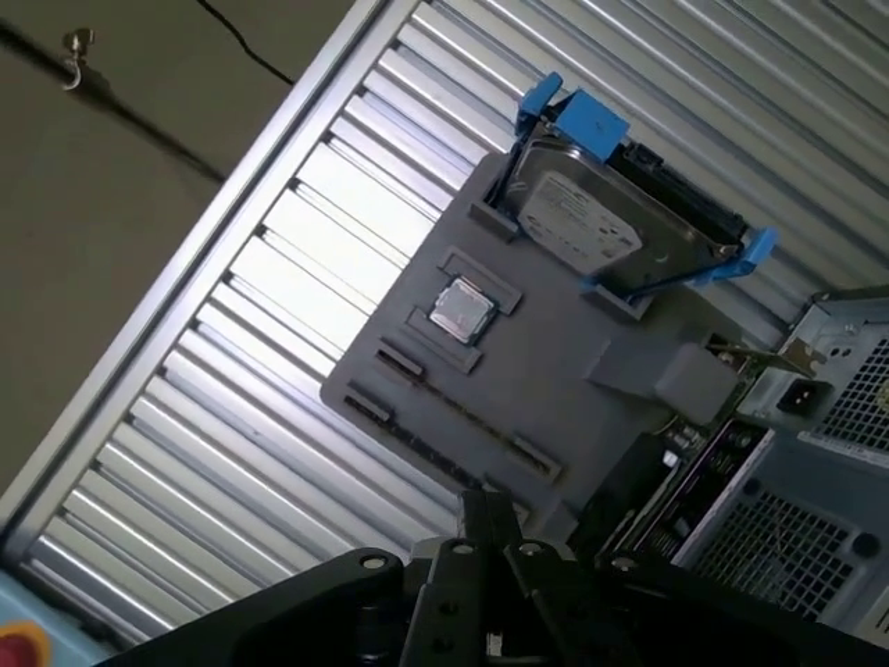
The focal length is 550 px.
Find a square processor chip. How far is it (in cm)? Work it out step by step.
Location: (464, 311)
Endpoints: (441, 294), (483, 325)
Size in the image = √((483 - 441)² + (325 - 294)²) = 52 px
Physical size ≈ 3.4 cm
Depth = focal length × physical size / size in the image = 550 × 3.4 / 52 = 36.0 cm
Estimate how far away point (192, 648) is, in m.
0.075
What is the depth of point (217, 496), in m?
0.377
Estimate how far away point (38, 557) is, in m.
0.375
